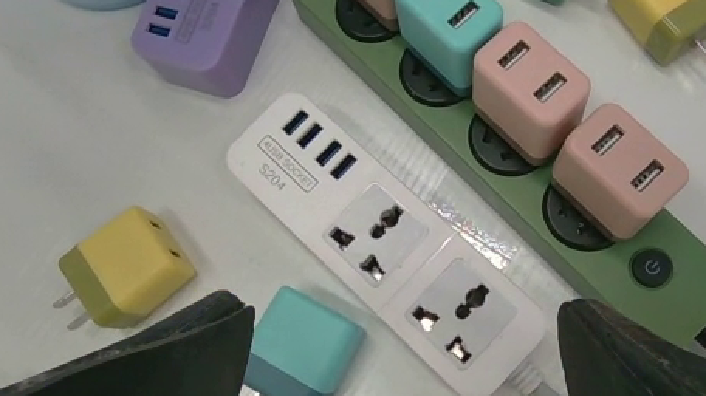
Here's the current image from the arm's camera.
If the white power strip and the yellow plug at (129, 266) were both pushed leftward across the camera's view, which of the white power strip or the yellow plug would be in the lead?
1) the white power strip
2) the yellow plug
2) the yellow plug
With left and right reversed by mistake, which of the yellow plug or the white power strip would be picked as 'the one on the left'?
1) the white power strip
2) the yellow plug
1) the white power strip
